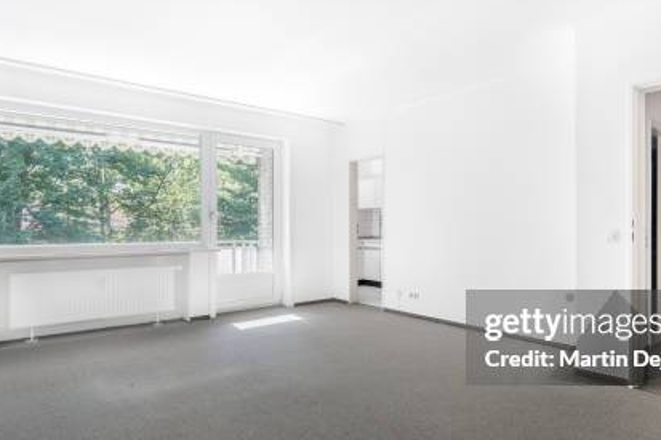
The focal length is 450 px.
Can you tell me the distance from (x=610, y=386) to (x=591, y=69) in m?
2.47

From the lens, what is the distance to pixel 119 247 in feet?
18.0

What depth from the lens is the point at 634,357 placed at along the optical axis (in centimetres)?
314

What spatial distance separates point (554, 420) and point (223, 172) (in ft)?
16.5

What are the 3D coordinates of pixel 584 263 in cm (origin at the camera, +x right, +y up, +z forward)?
(204, -34, 336)

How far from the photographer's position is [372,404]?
9.90 ft

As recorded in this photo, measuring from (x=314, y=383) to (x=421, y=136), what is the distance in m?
3.49

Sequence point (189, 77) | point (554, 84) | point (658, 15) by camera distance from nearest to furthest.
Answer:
point (658, 15) → point (554, 84) → point (189, 77)

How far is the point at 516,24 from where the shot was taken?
11.5 feet

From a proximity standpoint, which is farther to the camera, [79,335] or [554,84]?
[79,335]

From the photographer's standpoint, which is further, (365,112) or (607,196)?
(365,112)

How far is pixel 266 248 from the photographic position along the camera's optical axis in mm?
6774

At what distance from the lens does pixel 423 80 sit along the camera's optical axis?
4.93 meters

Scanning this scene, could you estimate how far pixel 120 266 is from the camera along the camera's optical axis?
212 inches

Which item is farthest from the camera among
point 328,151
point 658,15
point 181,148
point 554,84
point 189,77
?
point 328,151

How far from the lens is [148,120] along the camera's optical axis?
18.7 ft

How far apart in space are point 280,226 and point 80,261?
2602 millimetres

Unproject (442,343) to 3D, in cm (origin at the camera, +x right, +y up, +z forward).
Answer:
(118, -128, 451)

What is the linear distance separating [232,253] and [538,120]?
4266mm

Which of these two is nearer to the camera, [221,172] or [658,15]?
[658,15]

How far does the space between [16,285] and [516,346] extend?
5.04 meters

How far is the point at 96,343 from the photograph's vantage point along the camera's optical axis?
491cm

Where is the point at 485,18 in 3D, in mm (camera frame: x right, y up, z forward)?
(1225, 1573, 3415)
